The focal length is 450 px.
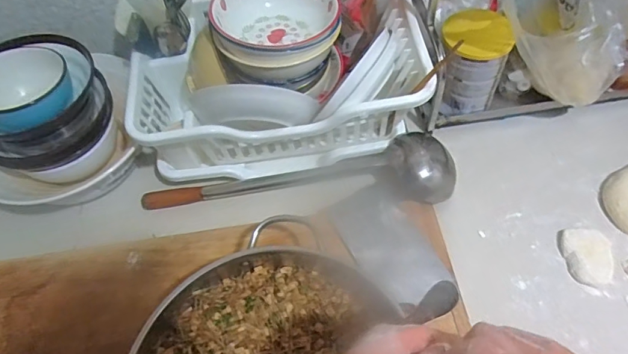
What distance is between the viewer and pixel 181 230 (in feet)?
2.501

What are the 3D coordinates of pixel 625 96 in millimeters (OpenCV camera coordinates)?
(540, -139, 781)

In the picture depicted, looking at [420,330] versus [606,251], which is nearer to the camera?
[420,330]

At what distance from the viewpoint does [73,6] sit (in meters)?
0.746

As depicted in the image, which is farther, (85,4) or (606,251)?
(85,4)

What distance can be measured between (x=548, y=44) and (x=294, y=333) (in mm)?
506

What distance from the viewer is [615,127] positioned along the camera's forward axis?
0.772m

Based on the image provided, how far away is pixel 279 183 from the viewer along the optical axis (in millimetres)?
773

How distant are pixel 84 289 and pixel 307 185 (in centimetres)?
37.2

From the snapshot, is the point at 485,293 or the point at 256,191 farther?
the point at 256,191

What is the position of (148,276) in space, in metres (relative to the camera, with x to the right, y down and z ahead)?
(-0.242, 0.145, 0.660)

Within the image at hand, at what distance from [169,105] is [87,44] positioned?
206 mm

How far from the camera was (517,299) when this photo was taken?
23.59 inches

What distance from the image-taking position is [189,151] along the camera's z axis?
74.1cm

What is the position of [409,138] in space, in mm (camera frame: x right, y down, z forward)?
(149, -60, 704)

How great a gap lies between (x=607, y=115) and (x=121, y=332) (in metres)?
0.857

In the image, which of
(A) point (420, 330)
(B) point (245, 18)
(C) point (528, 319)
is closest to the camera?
(A) point (420, 330)

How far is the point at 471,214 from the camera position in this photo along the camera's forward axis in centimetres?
68.0

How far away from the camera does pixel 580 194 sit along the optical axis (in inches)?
27.14

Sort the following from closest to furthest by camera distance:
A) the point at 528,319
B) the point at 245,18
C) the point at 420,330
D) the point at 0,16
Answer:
1. the point at 420,330
2. the point at 528,319
3. the point at 245,18
4. the point at 0,16

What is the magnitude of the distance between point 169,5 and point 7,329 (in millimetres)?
510

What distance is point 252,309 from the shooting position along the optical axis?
1.739 feet

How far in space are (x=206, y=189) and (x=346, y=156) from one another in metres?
0.247
